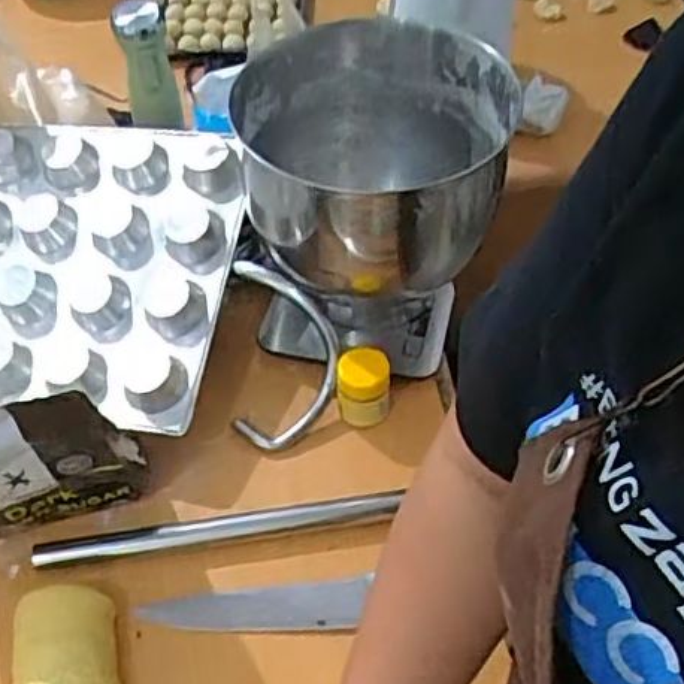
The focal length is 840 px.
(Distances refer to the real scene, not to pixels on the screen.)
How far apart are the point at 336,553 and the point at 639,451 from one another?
426 millimetres

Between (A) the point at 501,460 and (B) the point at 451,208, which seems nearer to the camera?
(A) the point at 501,460

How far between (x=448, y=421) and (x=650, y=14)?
92.9 centimetres

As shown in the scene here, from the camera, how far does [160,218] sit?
0.768m

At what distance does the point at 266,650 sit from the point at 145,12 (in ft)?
1.908

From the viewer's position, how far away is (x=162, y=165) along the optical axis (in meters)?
0.790

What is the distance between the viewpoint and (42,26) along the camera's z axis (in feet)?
3.819

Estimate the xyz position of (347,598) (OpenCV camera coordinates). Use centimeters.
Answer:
(0.4, 19.8, 64.4)

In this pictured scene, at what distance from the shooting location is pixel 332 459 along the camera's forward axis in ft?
2.391

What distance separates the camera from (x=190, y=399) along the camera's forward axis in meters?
0.697

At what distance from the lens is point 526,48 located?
112.1 cm

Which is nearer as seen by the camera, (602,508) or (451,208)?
(602,508)

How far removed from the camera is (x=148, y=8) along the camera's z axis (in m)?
0.791

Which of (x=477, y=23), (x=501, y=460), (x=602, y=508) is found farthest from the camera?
(x=477, y=23)

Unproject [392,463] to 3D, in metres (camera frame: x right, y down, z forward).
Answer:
(0.042, 0.104, 0.719)

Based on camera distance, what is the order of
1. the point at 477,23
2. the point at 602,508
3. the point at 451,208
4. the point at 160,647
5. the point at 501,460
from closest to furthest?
the point at 602,508, the point at 501,460, the point at 160,647, the point at 451,208, the point at 477,23

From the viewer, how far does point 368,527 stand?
0.677 meters

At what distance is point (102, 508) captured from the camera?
0.683 m

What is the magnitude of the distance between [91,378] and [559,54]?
74.9 cm

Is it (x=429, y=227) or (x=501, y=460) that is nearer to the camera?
(x=501, y=460)

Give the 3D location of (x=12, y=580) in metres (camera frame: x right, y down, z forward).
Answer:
(-0.270, 0.195, 0.668)

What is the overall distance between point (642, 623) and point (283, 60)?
22.86 inches

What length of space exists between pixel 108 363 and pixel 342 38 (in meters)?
0.356
